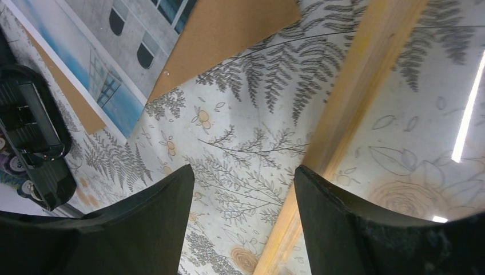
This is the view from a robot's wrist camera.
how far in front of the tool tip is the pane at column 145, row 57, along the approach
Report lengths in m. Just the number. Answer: 0.098
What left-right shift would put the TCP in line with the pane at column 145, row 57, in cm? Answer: left by 8.0
